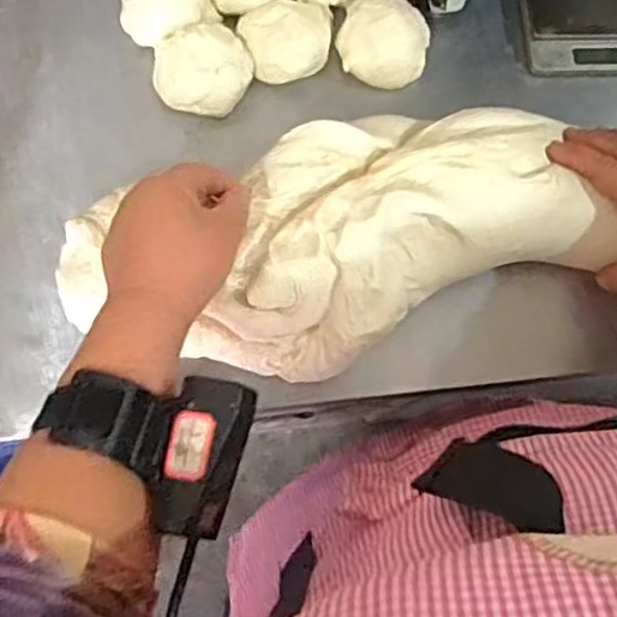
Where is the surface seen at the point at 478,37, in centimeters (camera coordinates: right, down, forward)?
(13.4, -21.3, 57.0)

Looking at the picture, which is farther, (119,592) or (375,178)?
(375,178)

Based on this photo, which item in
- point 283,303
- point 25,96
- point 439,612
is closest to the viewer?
point 439,612

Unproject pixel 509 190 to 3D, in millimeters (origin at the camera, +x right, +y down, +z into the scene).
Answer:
(124, -75, 465)

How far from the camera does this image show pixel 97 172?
53.8 cm

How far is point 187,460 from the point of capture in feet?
1.18

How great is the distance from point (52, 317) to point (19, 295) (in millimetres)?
27

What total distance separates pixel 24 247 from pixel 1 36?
0.571 feet

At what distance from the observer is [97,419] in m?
0.36

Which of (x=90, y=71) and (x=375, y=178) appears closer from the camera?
(x=375, y=178)

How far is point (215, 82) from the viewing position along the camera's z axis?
1.697ft

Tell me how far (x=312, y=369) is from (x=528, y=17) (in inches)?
12.62

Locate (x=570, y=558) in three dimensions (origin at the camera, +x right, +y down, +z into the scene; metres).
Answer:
(0.080, 0.074, 0.252)

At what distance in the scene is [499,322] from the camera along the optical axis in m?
0.58

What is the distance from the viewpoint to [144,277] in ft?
1.31

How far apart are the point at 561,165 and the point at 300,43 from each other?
19.8 cm

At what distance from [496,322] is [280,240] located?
195mm

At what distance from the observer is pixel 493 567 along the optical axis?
0.25 meters

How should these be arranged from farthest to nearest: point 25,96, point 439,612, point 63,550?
point 25,96
point 63,550
point 439,612

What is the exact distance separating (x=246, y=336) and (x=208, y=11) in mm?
247

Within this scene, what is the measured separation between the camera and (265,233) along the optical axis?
49.1 centimetres

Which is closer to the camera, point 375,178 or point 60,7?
point 375,178

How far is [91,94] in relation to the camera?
1.799ft
